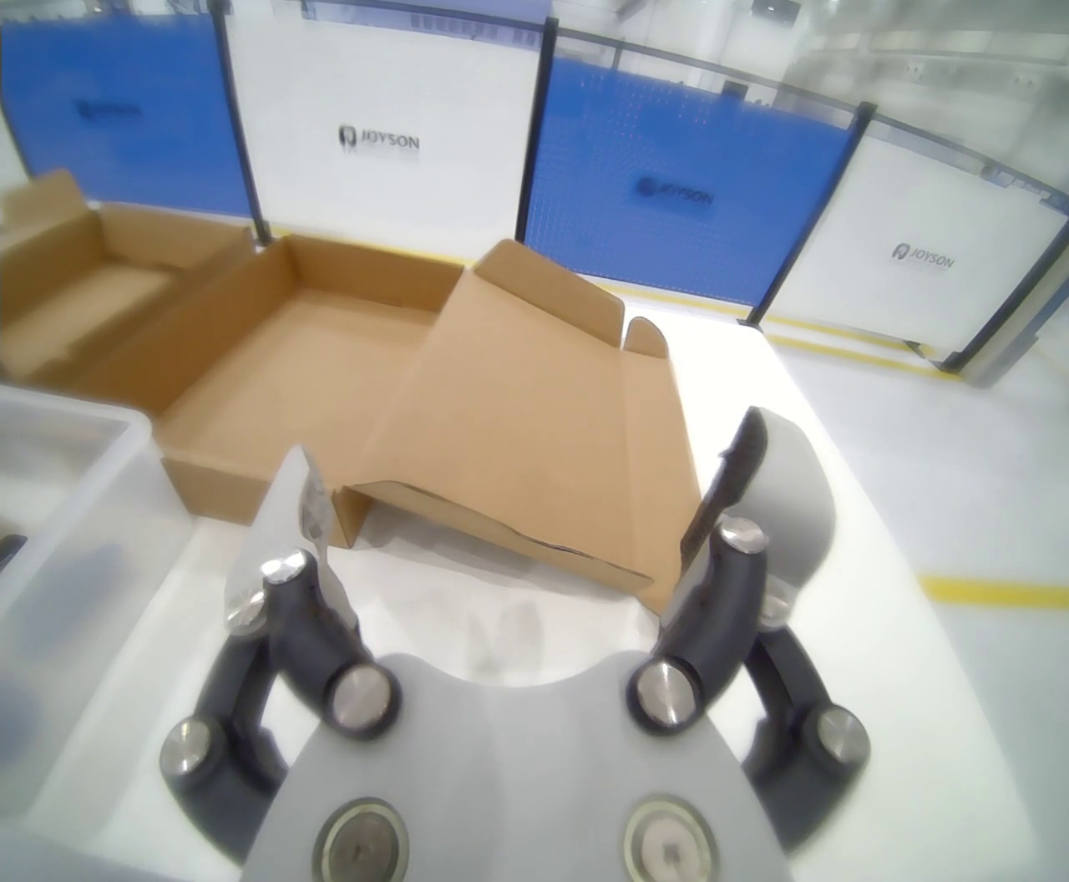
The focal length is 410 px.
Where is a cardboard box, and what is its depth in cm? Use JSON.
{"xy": [491, 399], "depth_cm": 33.2}
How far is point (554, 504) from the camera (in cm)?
29.5
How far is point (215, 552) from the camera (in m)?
0.259
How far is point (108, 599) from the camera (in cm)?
19.6
